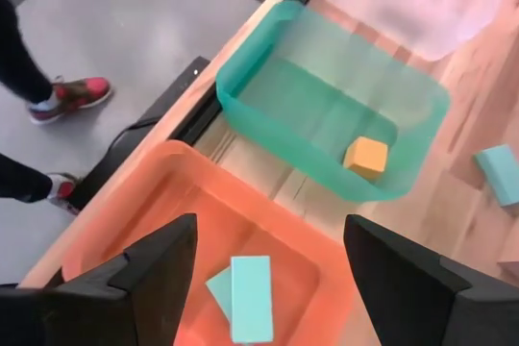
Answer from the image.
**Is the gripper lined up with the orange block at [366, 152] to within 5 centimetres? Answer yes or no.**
no

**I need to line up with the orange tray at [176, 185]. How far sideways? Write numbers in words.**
left: eight centimetres

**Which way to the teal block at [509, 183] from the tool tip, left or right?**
right

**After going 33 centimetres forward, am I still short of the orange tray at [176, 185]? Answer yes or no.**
no

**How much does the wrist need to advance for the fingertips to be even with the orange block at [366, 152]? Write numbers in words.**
nineteen centimetres

